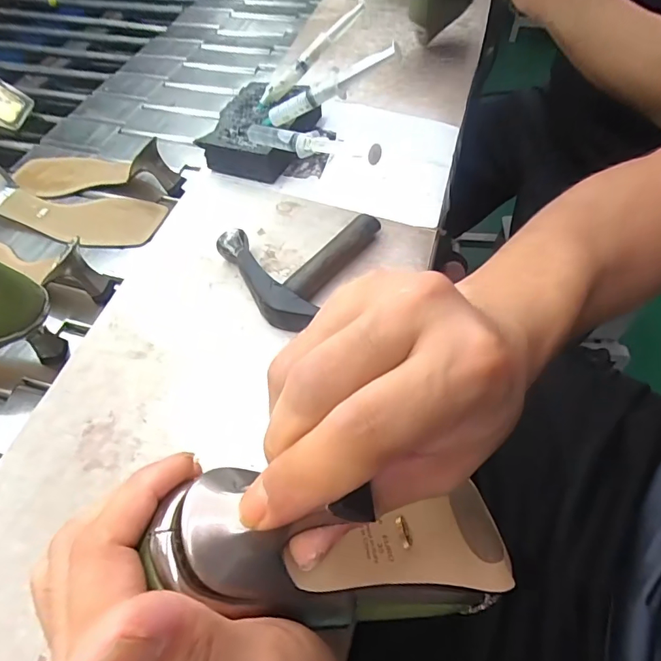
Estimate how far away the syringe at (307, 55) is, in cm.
47.7
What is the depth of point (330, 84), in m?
0.41
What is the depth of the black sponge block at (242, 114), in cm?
48.7
